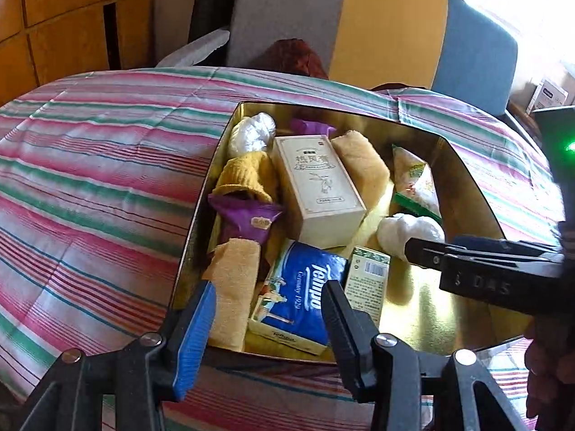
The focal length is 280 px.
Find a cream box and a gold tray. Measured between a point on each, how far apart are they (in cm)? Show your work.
Cream box: pixel (316, 190), depth ≈ 21.0 cm
Gold tray: pixel (432, 303), depth ≈ 20.6 cm
Gap across the image ≈ 14.5 cm
Depth gap = 21.0 - 20.6 = 0.4 cm
Straight-line distance = sqrt(gap across the image^2 + depth gap^2) = sqrt(14.5^2 + 0.4^2) = 14.5 cm
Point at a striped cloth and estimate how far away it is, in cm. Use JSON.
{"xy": [70, 190], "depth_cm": 26.0}
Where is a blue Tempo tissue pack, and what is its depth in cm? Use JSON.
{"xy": [300, 299], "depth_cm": 17.2}
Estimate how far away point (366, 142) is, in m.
0.247
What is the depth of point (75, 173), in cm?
27.9
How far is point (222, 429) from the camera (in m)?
0.132
